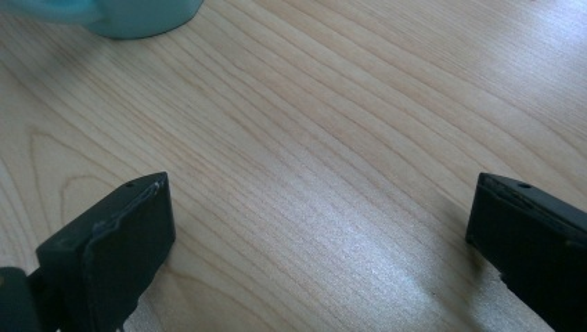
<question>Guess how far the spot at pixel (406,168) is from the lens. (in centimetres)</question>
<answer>Around 10.7 centimetres</answer>
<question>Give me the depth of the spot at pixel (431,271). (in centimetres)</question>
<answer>Around 9.2 centimetres</answer>
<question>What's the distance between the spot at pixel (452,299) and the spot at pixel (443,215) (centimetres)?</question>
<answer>Around 2.6 centimetres</answer>
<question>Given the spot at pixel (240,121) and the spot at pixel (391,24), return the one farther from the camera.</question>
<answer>The spot at pixel (391,24)</answer>
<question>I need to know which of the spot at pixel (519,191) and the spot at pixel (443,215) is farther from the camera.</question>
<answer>The spot at pixel (443,215)</answer>
